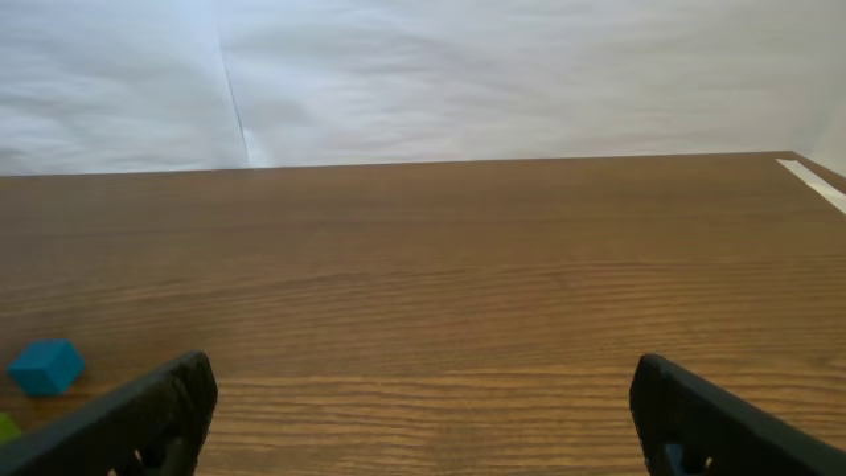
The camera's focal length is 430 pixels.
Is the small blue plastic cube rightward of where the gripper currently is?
no
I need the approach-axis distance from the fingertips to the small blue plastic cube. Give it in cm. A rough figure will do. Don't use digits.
fourteen centimetres
